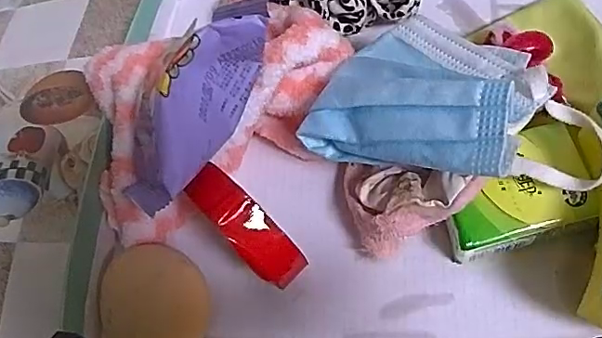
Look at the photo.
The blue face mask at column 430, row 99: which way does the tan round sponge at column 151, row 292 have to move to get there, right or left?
right
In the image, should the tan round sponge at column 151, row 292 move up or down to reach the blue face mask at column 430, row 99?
up
